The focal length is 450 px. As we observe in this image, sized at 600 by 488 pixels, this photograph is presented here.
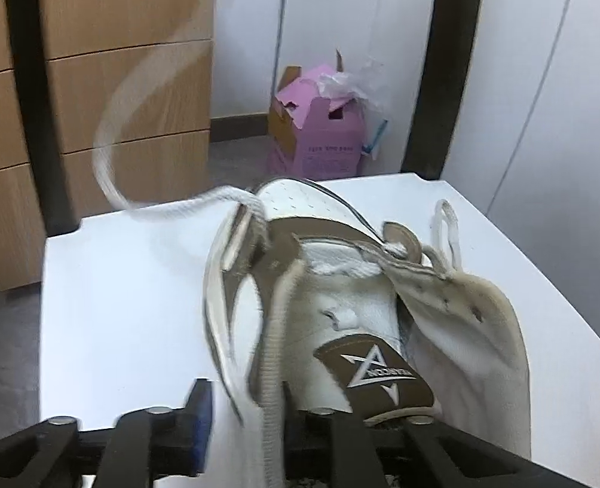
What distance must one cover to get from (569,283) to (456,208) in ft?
0.899

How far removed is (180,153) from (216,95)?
53.1 centimetres

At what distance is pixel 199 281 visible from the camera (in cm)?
26.1

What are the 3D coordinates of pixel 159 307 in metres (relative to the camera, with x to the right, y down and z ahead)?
(-0.078, 0.035, 0.241)

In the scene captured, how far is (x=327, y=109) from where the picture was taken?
2.530 feet

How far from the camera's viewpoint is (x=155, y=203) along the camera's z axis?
0.696 metres

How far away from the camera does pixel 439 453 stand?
77 mm

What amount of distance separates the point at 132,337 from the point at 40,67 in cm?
16.5

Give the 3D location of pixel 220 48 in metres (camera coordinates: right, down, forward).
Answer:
(-0.188, -0.498, 1.049)

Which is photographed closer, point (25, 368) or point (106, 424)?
point (106, 424)

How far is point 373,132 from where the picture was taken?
2.602 feet

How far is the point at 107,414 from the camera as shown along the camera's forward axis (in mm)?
185

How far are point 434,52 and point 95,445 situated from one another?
1.243ft

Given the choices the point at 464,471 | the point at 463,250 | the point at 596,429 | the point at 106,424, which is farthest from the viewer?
the point at 463,250

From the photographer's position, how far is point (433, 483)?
68mm

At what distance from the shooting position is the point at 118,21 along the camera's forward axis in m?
0.485

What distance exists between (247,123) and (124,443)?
1188mm

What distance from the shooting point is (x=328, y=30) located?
87.9cm

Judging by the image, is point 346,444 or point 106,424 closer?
point 346,444

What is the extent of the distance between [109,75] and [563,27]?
1.907 ft

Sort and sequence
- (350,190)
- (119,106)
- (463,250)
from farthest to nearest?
(119,106) → (350,190) → (463,250)

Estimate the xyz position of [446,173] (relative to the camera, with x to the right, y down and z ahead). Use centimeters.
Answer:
(23.5, -11.5, 68.6)

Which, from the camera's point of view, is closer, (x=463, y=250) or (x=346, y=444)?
(x=346, y=444)
